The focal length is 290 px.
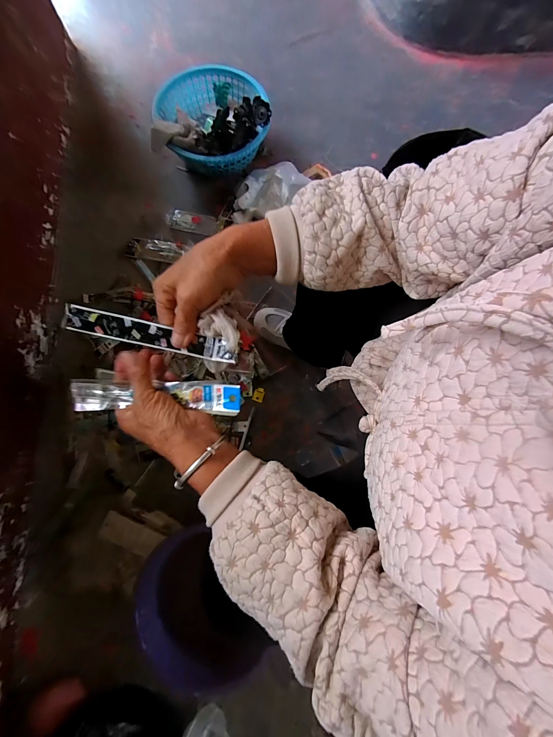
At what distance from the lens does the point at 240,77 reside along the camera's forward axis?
84.0 cm

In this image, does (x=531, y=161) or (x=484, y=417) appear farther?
(x=531, y=161)

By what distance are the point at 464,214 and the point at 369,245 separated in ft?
0.254

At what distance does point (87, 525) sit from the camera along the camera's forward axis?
2.292ft

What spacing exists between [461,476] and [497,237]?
0.167 metres

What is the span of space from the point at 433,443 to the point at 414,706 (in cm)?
13.6

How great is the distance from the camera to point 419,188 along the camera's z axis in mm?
247

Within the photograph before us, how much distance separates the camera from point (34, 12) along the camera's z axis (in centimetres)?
79.6

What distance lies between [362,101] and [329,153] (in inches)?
8.77

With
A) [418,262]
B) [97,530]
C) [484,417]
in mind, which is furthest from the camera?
[97,530]

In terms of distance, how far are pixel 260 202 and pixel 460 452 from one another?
887mm

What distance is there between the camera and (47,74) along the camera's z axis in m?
0.832

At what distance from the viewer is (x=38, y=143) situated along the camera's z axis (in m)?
0.782

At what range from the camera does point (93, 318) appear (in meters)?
0.287

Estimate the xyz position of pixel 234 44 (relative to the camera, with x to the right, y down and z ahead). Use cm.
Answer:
(-14.6, -112.5, 99.0)

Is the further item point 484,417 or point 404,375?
point 404,375

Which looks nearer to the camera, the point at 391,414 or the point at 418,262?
the point at 391,414

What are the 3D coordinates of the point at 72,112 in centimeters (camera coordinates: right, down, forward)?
(-65.0, -81.3, 90.6)

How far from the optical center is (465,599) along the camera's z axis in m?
0.130

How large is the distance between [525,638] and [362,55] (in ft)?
4.959

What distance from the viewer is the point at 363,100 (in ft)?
3.118

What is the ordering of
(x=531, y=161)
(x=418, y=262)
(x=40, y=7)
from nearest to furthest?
(x=531, y=161), (x=418, y=262), (x=40, y=7)

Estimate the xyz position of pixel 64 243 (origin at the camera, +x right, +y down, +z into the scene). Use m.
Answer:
(-0.581, -0.341, 0.781)
